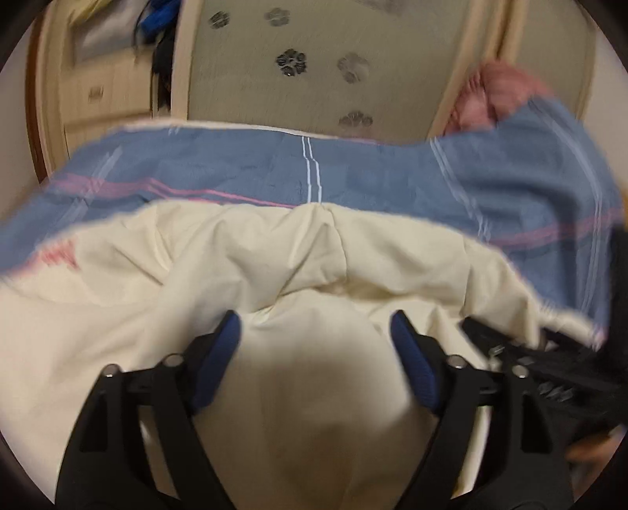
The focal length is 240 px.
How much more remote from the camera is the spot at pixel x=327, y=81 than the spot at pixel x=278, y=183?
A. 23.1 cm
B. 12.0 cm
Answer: A.
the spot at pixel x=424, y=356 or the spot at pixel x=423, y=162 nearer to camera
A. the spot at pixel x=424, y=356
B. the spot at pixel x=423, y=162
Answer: A.
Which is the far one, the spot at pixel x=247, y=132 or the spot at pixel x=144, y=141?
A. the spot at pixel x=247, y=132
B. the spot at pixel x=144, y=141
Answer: A.
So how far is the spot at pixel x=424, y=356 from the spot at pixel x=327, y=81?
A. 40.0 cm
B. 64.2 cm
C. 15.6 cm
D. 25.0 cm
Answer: B.
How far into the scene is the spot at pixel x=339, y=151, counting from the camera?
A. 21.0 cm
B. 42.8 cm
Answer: B.
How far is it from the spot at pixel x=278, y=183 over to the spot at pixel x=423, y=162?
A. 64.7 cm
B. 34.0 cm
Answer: B.
